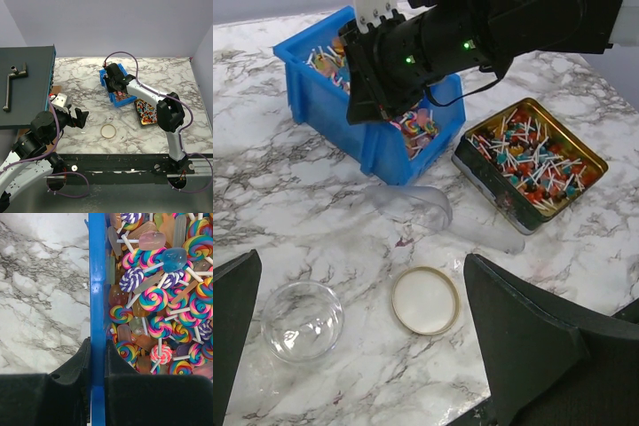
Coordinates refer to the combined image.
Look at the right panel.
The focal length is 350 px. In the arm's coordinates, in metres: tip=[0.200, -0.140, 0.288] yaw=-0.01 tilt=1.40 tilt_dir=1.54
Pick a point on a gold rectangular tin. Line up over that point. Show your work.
Gold rectangular tin: pixel (485, 182)
Going straight down, the gripper lands at: (333, 356)
Error right in the picture ≈ 0.207 m
Error up in the picture ≈ 0.242 m
Picture right, in the arm's axes = (cos(yaw), sin(yaw)) = (cos(-0.01), sin(-0.01)) = (1.000, -0.010)
Picture up, in the arm's axes = (-sin(yaw), cos(yaw)) = (0.010, 1.000)
Move = error right × picture right + error up × picture up = 0.207 × (1.000, -0.010) + 0.242 × (0.010, 1.000) = (0.209, 0.240) m
Target = tip + move = (0.200, -0.140) + (0.209, 0.240) = (0.409, 0.100) m
Distance to move = √(0.209² + 0.240²) = 0.318 m
Lined up before moving (within 0.02 m)? 0.318 ≥ 0.02, so no
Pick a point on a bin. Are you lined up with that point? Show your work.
Bin: pixel (328, 110)
Going straight down, the gripper lands at: (333, 356)
Error right in the picture ≈ -0.029 m
Error up in the picture ≈ 0.300 m
Picture right, in the arm's axes = (cos(yaw), sin(yaw)) = (cos(-0.01), sin(-0.01)) = (1.000, -0.010)
Picture up, in the arm's axes = (-sin(yaw), cos(yaw)) = (0.010, 1.000)
Move = error right × picture right + error up × picture up = -0.029 × (1.000, -0.010) + 0.300 × (0.010, 1.000) = (-0.026, 0.300) m
Target = tip + move = (0.200, -0.140) + (-0.026, 0.300) = (0.174, 0.160) m
Distance to move = √((-0.026)² + 0.300²) = 0.301 m
Lined up (within 0.02 m)? 0.301 ≥ 0.02, so no
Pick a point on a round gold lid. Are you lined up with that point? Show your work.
Round gold lid: pixel (424, 300)
Going straight down, the gripper lands at: (333, 356)
Error right in the picture ≈ 0.108 m
Error up in the picture ≈ 0.069 m
Picture right, in the arm's axes = (cos(yaw), sin(yaw)) = (cos(-0.01), sin(-0.01)) = (1.000, -0.010)
Picture up, in the arm's axes = (-sin(yaw), cos(yaw)) = (0.010, 1.000)
Move = error right × picture right + error up × picture up = 0.108 × (1.000, -0.010) + 0.069 × (0.010, 1.000) = (0.109, 0.068) m
Target = tip + move = (0.200, -0.140) + (0.109, 0.068) = (0.309, -0.072) m
Distance to move = √(0.109² + 0.068²) = 0.128 m
Lined up (within 0.02 m)? 0.128 ≥ 0.02, so no
